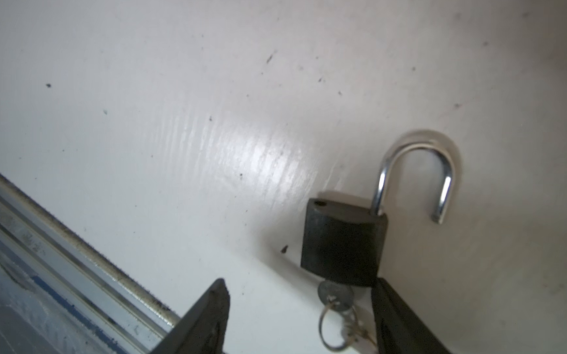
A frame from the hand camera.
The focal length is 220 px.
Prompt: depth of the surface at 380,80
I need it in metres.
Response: Its depth is about 0.076 metres.

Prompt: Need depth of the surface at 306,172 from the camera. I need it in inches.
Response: Roughly 3.8 inches.

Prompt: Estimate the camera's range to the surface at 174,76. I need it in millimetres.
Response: Somewhere near 108 millimetres.

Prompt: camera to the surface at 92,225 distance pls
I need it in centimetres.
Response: Around 16.7 centimetres.

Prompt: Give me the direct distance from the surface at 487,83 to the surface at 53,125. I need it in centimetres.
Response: Around 23.4 centimetres, point to point.

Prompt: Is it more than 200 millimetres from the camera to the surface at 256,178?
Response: nope

